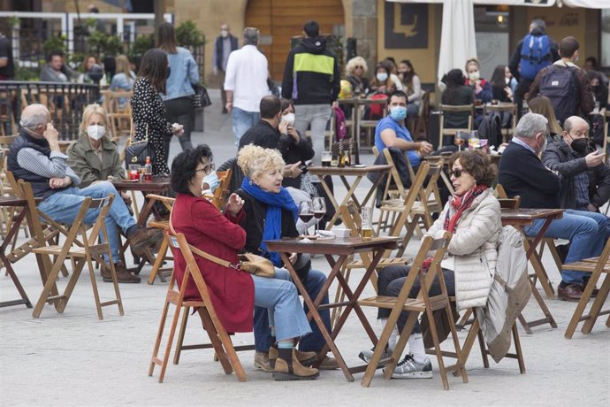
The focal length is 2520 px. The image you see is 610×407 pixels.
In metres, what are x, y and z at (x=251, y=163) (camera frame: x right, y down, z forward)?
(-0.29, -0.22, 13.81)

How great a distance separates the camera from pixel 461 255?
13711 mm

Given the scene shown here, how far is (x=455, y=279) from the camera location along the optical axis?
44.5 feet

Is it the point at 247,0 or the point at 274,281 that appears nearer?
the point at 274,281

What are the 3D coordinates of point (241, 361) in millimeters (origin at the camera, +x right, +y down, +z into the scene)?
(-360, 898, 14336)

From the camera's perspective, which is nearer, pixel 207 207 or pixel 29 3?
pixel 207 207

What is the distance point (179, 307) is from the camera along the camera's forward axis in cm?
1309

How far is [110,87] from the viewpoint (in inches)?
1694

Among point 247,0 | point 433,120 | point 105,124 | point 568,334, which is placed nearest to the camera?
point 568,334

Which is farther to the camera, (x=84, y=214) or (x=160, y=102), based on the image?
(x=160, y=102)

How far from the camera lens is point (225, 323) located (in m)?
13.1

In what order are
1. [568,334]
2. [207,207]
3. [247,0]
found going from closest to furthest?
[207,207] → [568,334] → [247,0]

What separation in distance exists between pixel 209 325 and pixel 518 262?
1.71 m

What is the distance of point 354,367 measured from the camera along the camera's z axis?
1334 cm

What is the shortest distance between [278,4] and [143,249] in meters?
37.6

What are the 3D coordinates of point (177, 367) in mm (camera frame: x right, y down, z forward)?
(-708, 909, 13961)

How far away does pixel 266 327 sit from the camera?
13.7m

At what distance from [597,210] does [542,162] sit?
2.95 feet

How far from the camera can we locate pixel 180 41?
4887 cm

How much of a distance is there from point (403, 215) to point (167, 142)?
6.12 m

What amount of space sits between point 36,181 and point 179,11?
1488 inches

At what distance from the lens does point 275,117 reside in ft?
68.7

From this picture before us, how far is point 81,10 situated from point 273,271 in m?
44.8
